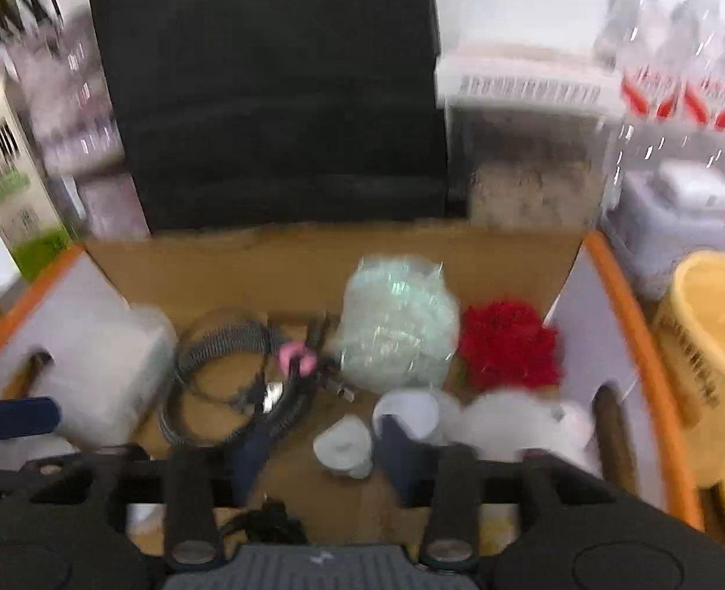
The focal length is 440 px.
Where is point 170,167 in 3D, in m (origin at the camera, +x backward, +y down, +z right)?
(-0.315, -0.104, -0.151)

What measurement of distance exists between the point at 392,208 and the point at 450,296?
0.362ft

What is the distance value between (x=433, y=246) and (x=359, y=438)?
0.334ft

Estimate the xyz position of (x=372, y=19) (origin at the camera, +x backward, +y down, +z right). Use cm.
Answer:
(-21.8, -16.1, 0.9)

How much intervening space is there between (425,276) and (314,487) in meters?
0.11

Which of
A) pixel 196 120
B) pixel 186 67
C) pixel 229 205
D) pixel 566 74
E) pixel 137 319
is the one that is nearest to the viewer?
pixel 566 74

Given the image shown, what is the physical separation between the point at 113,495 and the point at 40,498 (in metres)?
0.01

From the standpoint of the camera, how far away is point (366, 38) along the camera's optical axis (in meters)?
0.23

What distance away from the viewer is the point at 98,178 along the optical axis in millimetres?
339

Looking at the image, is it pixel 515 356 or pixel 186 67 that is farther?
pixel 186 67

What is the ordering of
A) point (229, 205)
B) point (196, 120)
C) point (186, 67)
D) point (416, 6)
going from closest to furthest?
point (416, 6), point (186, 67), point (196, 120), point (229, 205)

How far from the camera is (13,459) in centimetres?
16.7

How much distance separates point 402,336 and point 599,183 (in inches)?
7.22

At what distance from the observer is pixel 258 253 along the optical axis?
0.782 ft

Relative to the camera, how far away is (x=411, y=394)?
0.646 ft

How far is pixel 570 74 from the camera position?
7.11 inches

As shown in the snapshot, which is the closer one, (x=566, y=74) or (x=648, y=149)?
(x=566, y=74)

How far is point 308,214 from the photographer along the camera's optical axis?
1.038 feet

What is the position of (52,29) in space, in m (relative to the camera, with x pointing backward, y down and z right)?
(-0.234, -0.220, -0.240)

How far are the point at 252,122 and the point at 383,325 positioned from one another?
176 mm

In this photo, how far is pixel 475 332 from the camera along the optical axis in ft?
0.70

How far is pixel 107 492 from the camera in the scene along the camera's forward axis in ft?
0.21

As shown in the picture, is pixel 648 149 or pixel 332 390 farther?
pixel 648 149
